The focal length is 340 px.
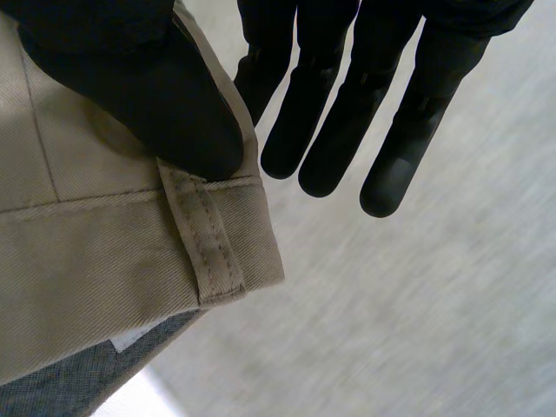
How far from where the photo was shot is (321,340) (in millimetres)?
614

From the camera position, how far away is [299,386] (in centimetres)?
61.2

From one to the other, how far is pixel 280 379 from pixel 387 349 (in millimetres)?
200

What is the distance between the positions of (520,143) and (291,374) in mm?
579

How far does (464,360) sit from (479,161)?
0.350 meters

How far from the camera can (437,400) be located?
58.3 cm

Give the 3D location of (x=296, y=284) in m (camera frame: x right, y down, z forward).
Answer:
(0.040, 0.144, 0.626)

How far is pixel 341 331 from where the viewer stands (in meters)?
0.611

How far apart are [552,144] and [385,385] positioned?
0.512m

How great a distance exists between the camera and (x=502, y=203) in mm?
595

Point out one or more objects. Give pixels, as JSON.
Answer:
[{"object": "shorts", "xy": [96, 251]}]

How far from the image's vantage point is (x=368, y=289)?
0.611 m

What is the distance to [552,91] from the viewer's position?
598 millimetres

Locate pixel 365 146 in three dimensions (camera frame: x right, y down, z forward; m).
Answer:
(0.166, -0.109, 0.631)

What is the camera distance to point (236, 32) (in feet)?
2.220
